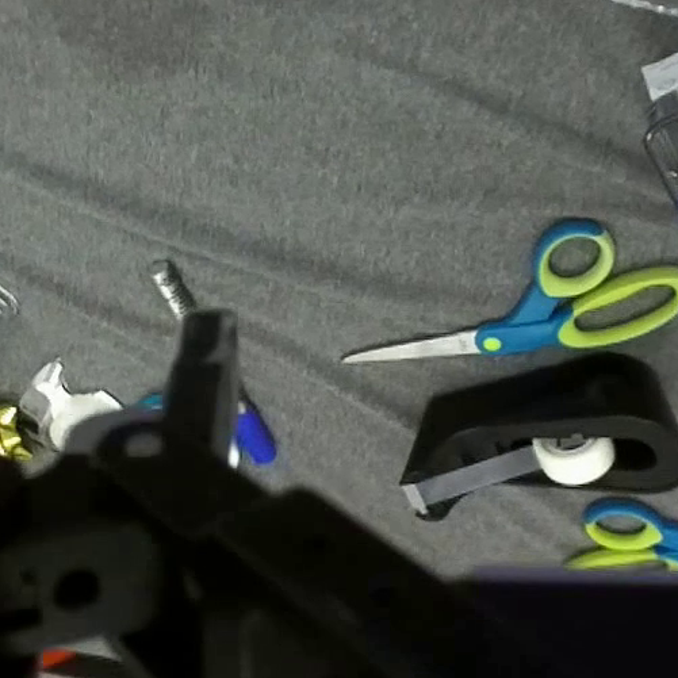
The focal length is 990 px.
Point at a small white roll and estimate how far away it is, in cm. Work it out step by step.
Location: (574, 459)
Edge pixels: (537, 461), (613, 461)
Apparent size = 613 - 537 = 76 px
Physical size ≈ 4.2 cm
Depth = focal length × physical size / apparent size = 990 × 4.2 / 76 = 54.7 cm
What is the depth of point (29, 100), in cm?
55.2
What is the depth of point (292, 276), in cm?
59.3
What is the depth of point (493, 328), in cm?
58.1
